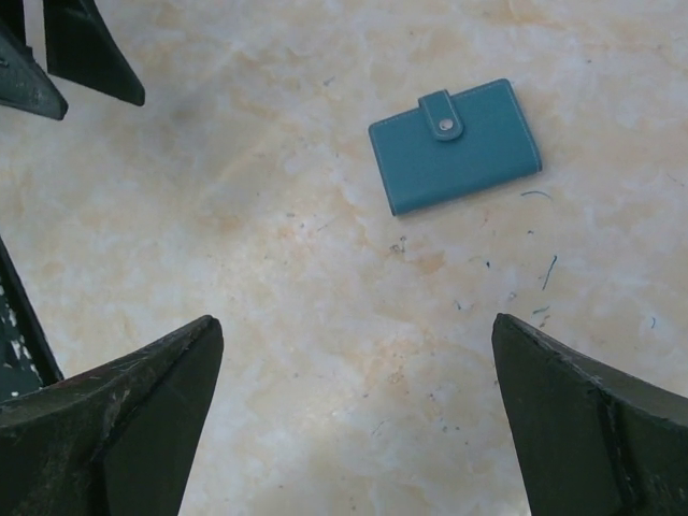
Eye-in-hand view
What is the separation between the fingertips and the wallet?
roughly 20.5 centimeters

